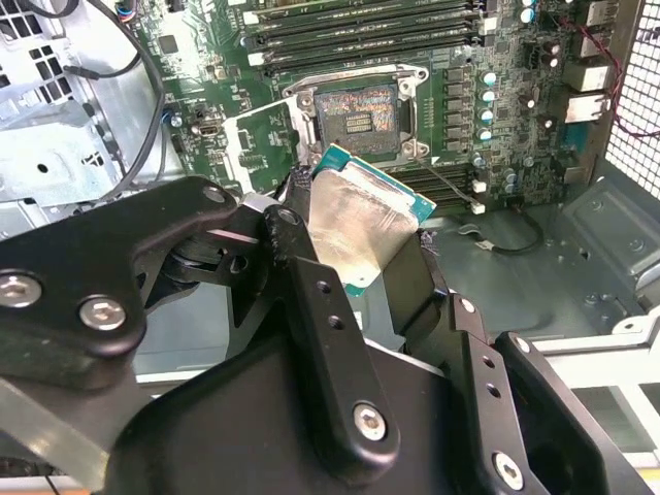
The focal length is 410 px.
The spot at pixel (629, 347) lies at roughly 22.3 centimeters from the camera.
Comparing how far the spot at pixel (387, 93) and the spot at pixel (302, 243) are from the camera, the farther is the spot at pixel (387, 93).
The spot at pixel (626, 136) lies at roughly 25.1 centimeters from the camera.
